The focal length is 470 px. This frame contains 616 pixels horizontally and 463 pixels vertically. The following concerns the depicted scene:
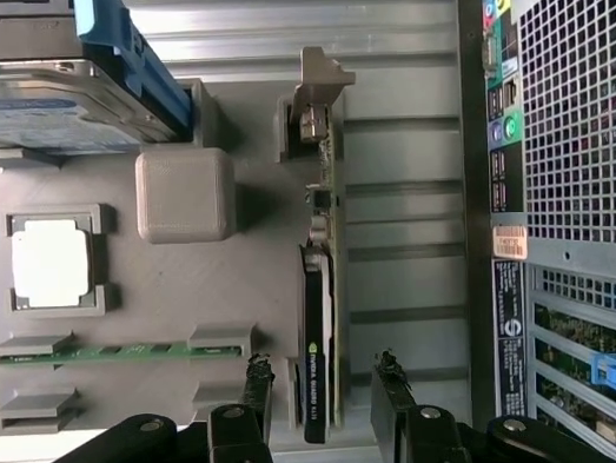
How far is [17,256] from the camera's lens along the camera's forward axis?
25.9 centimetres

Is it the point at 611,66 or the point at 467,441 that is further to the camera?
the point at 611,66

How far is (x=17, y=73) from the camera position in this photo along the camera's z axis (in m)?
0.135

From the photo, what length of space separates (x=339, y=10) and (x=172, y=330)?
222 mm

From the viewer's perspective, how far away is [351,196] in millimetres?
290

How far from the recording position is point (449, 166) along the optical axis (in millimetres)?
291

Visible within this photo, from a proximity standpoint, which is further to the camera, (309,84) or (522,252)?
(522,252)

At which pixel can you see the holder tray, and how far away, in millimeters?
(114, 172), 277 millimeters

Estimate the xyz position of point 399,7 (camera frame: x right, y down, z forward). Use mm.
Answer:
(57, -139, 288)

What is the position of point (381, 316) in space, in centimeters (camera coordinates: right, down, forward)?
(4.6, 5.3, 29.2)

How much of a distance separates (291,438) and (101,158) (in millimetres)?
209

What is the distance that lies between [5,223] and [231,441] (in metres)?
0.238

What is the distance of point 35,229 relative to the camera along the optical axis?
26.1 cm

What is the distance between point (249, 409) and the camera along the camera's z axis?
0.104 m

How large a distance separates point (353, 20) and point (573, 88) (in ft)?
0.465

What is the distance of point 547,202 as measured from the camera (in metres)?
0.215

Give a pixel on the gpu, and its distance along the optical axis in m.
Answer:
(317,302), 0.207 m

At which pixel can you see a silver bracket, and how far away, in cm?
[315,99], 18.9 cm

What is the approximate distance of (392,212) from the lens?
291 millimetres

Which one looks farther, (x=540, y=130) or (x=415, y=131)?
(x=415, y=131)
